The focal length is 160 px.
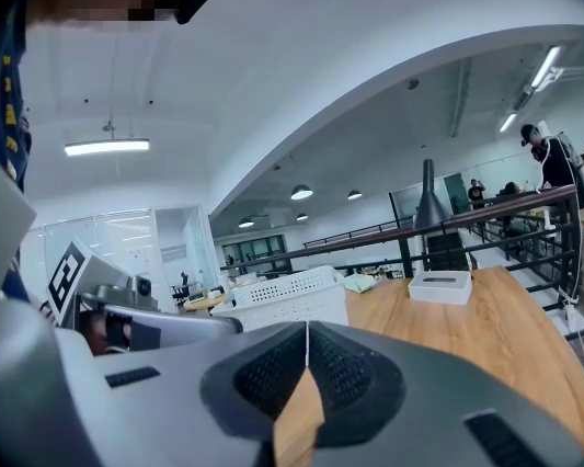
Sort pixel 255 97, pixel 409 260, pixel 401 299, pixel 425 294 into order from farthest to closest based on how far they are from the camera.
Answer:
1. pixel 255 97
2. pixel 409 260
3. pixel 401 299
4. pixel 425 294

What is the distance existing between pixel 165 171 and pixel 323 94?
3091 millimetres

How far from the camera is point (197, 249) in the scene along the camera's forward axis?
352.6 centimetres

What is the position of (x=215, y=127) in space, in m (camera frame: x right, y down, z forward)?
(-1.478, -1.992, 2.720)

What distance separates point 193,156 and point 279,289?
3708 mm

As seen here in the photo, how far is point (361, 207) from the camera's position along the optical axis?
241.48 inches

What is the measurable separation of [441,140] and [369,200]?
3244mm

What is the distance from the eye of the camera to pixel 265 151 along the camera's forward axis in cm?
182.1

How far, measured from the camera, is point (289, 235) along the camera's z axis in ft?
22.048

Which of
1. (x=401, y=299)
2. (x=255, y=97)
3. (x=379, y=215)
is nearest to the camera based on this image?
(x=401, y=299)

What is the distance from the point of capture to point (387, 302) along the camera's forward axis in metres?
0.561

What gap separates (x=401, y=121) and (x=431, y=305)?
4278 millimetres

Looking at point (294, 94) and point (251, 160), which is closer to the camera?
point (294, 94)

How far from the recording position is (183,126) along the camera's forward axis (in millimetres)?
2442

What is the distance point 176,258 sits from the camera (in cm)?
391.8

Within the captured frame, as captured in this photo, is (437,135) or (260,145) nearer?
(260,145)

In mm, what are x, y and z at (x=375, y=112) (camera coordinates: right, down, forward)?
(1634, -2504, 2682)

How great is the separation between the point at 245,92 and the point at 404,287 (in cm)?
295.7

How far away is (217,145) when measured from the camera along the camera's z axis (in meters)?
2.765

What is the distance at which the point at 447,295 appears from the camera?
37.8cm

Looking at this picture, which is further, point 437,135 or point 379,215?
point 379,215

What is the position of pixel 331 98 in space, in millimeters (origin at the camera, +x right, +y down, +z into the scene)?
(306, -1147, 1144)

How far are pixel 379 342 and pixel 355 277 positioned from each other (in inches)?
31.59
